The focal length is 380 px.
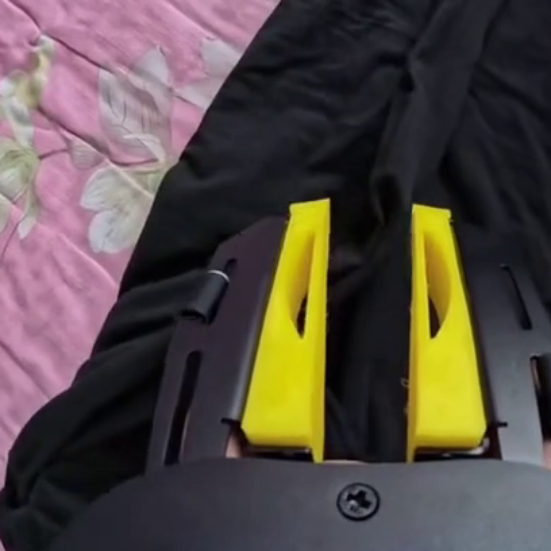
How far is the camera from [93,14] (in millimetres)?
285

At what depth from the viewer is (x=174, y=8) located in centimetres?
28.3

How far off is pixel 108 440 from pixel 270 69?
0.303 metres

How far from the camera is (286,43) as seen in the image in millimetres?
270

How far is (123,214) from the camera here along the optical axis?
0.955 ft

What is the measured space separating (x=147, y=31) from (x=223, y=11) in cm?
7.0

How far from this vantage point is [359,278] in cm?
26.8

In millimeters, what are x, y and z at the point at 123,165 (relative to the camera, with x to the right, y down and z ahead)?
(-126, -82, 291)

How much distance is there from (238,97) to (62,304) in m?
0.213

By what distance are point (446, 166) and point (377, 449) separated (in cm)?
23.3

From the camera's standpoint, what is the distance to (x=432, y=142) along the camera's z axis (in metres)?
0.268

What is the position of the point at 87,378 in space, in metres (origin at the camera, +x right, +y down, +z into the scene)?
(-0.134, 0.075, 0.255)

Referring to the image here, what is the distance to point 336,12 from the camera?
26.5 cm

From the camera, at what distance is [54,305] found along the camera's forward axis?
0.288 meters

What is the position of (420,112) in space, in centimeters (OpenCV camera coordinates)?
(11.3, -12.9, 26.6)

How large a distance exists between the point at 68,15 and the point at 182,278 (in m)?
0.276

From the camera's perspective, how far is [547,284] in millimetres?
265

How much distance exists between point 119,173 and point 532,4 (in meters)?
0.426
